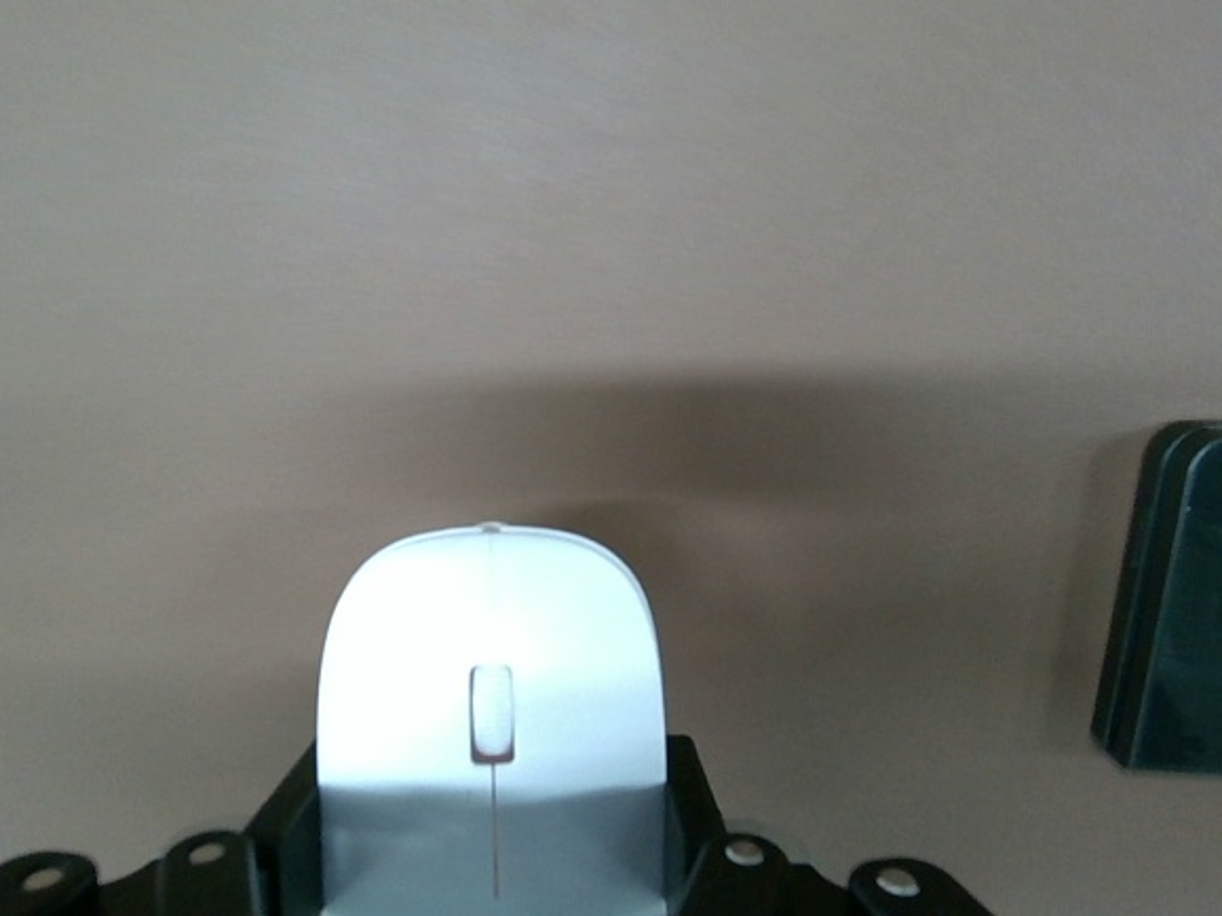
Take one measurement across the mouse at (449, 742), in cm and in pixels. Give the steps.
Real size: about 5.8 cm
Opposite edges: (317, 742), (663, 742)
Size in the image = 663 - 317 = 346 px
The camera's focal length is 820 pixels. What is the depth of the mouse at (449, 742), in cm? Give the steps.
Depth = focal length * real size / size in the image = 820 * 5.8 / 346 = 13.7 cm
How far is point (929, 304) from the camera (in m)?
0.184
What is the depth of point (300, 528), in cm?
20.5
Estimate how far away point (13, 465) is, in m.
0.205
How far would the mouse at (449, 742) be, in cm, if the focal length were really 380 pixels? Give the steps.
Depth = focal length * real size / size in the image = 380 * 5.8 / 346 = 6.4 cm
